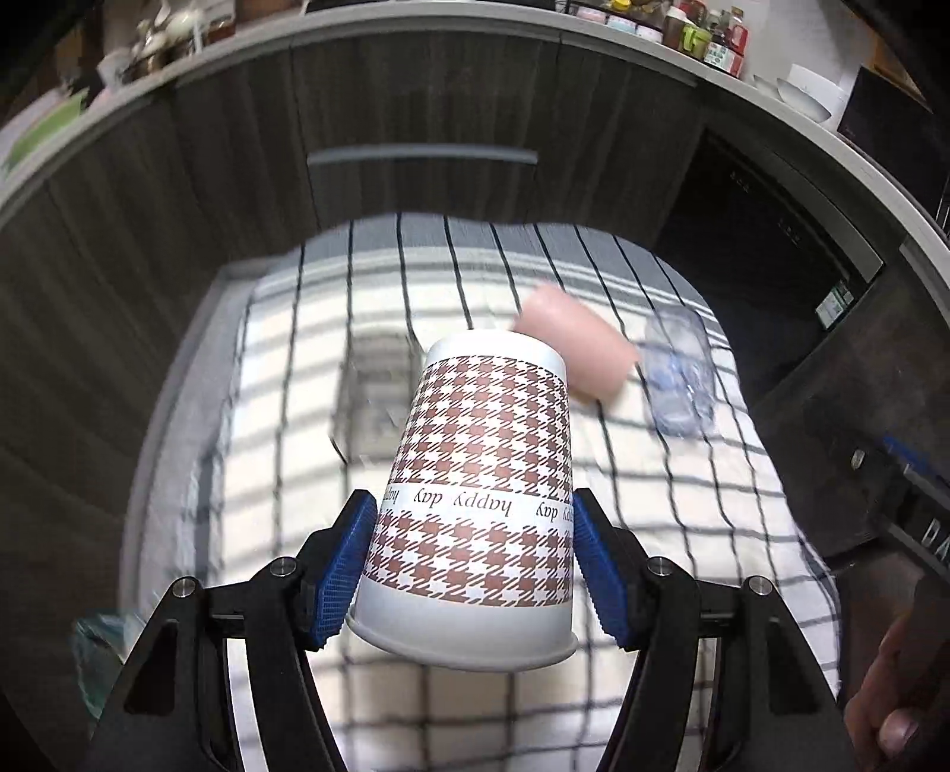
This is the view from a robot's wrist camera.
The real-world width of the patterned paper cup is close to 5.3 cm.
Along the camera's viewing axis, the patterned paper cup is 7.6 cm out.
